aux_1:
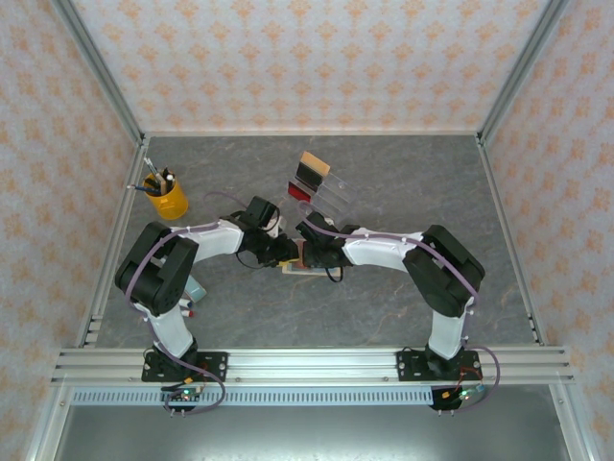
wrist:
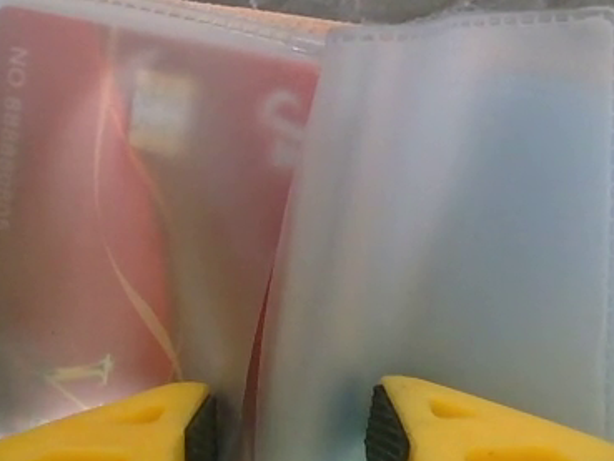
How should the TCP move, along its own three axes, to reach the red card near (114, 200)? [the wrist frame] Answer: Left by 2.6cm; up by 2.7cm; forward by 1.2cm
